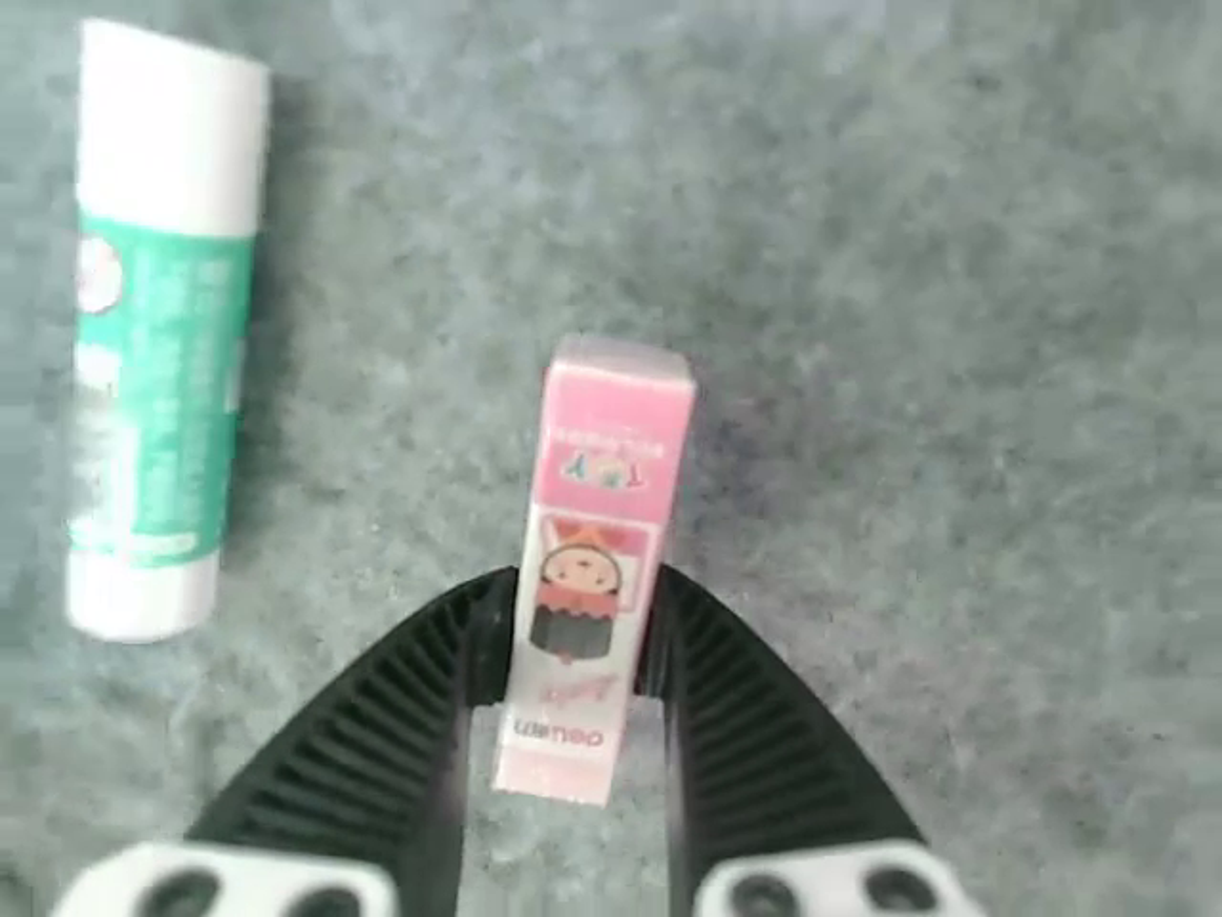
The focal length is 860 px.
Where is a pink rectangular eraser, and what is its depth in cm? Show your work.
Position in the image: (592, 516)
Edge pixels: (524, 558), (653, 582)
Span in pixels = sqrt((653 - 524)**2 + (582 - 558)**2) = 131 px
Physical span ~ 1.7 cm
Depth = focal length * physical span / span in pixels = 860 * 1.7 / 131 = 11.2 cm
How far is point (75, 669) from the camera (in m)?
0.152
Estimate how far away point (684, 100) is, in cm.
12.0
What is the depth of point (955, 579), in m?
0.143
